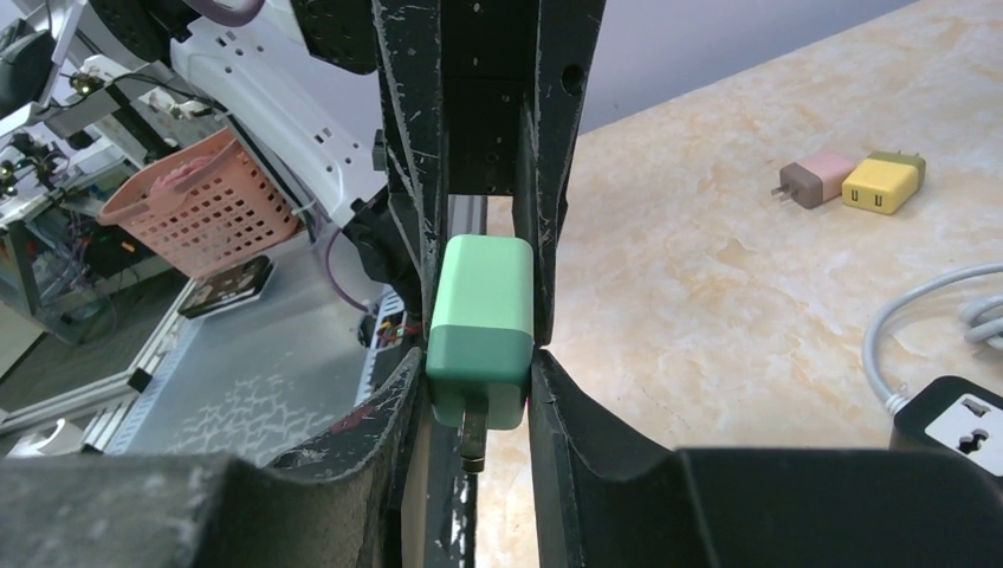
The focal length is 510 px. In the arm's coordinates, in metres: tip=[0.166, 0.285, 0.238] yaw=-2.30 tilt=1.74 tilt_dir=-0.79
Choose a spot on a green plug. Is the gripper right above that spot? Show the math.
Green plug: pixel (478, 357)
Where the gripper would land: below the picture
Error right in the picture: about 0.005 m
Error up in the picture: about -0.016 m (measured parallel to the ground, though from here the point appears above the landing spot)
Picture right, in the arm's axes = (cos(yaw), sin(yaw)) = (cos(-2.30), sin(-2.30)) = (-0.666, -0.746)
Picture up, in the arm's axes = (-sin(yaw), cos(yaw)) = (0.746, -0.666)
Move = error right * picture right + error up * picture up = 0.005 * (-0.666, -0.746) + (-0.016) * (0.746, -0.666) = (-0.015, 0.007) m
Target = tip + move = (0.166, 0.285) + (-0.015, 0.007) = (0.151, 0.292) m
Length of the move = sqrt((-0.015)^2 + 0.007^2) = 0.017 m
Lined up (within 0.02 m)? 0.017 < 0.02, so yes
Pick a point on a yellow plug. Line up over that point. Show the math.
Yellow plug: pixel (882, 182)
Where the gripper would land: below the picture
Error right in the picture: about 0.254 m
Error up in the picture: about 0.258 m
Picture right, in the arm's axes = (cos(yaw), sin(yaw)) = (cos(-2.30), sin(-2.30)) = (-0.666, -0.746)
Picture up, in the arm's axes = (-sin(yaw), cos(yaw)) = (0.746, -0.666)
Move = error right * picture right + error up * picture up = 0.254 * (-0.666, -0.746) + 0.258 * (0.746, -0.666) = (0.023, -0.361) m
Target = tip + move = (0.166, 0.285) + (0.023, -0.361) = (0.189, -0.076) m
Length of the move = sqrt(0.023^2 + (-0.361)^2) = 0.362 m
Lined up before the move (within 0.02 m)? 0.362 >= 0.02, so no
